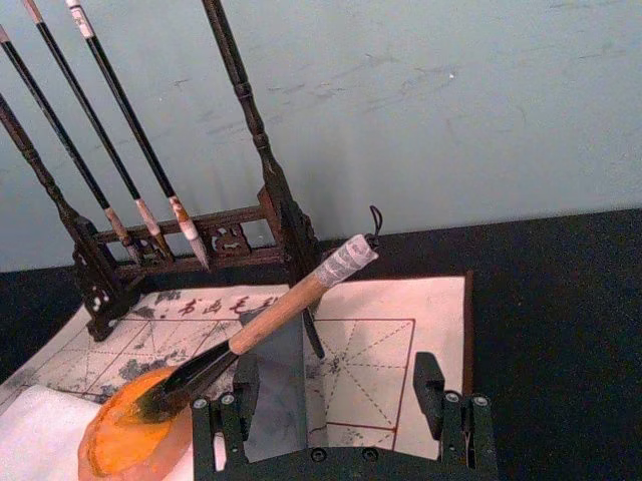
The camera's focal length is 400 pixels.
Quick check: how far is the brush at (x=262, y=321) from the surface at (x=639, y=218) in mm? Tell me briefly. The brush at (x=262, y=321) and the surface at (x=639, y=218) sit about 341 millimeters from each other.
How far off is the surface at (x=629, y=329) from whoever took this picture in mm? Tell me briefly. The surface at (x=629, y=329) has a depth from the camera of 259 millimeters.
